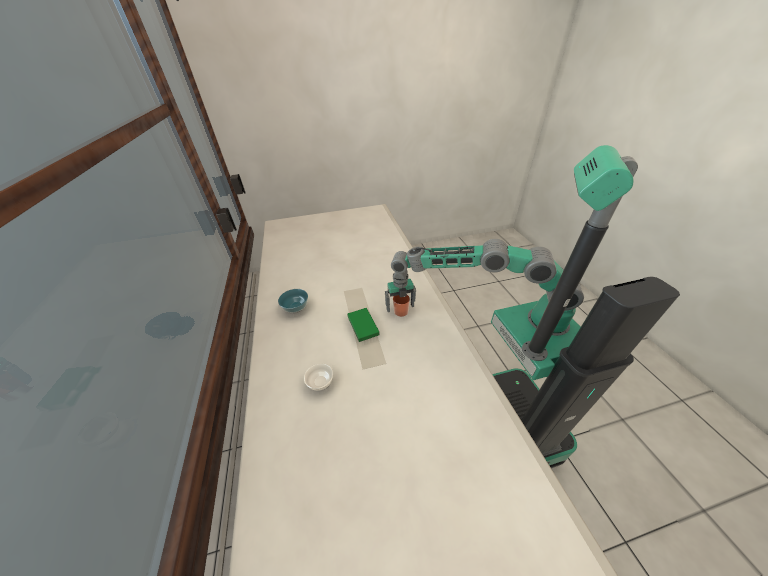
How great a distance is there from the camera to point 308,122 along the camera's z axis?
2410mm

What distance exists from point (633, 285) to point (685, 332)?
1.875 m

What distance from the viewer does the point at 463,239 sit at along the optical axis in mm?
3520

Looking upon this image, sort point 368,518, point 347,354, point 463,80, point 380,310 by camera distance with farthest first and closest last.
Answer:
point 463,80 > point 380,310 > point 347,354 > point 368,518

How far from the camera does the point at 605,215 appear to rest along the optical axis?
729 millimetres

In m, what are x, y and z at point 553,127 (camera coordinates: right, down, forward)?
(1.633, -1.547, 2.821)

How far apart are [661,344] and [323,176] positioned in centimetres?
309.2

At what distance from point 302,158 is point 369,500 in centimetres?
254.7

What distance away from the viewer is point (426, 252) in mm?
1166

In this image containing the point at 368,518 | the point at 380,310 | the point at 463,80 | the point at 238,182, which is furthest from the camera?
the point at 463,80

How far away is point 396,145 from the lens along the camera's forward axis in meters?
2.704

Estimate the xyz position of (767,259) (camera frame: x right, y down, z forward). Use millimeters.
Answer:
(2120, -158, 1618)

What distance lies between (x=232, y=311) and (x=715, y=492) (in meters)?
2.643

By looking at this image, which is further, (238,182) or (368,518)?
(238,182)

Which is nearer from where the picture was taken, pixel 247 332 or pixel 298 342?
pixel 298 342

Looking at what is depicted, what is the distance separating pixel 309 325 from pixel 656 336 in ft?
8.594

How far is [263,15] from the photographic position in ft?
6.423

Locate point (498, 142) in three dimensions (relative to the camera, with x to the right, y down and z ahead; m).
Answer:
(1.149, -1.460, 2.938)

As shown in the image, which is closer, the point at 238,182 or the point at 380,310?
the point at 380,310

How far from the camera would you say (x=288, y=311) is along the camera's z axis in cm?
140.2

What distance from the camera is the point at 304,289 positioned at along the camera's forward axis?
61.93 inches

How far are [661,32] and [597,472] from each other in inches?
108.21

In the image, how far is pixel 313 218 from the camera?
219.3 cm
